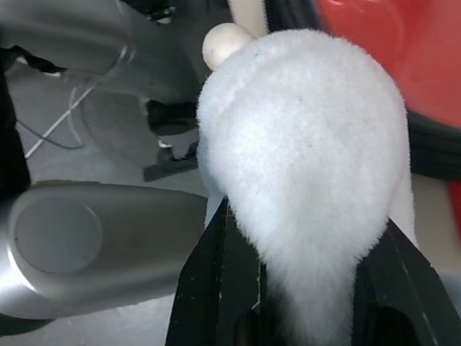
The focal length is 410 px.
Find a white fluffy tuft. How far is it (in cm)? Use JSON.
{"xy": [303, 119], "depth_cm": 6.6}
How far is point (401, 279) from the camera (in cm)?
6.4
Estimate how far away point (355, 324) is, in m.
0.064
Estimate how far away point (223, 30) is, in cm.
10.7
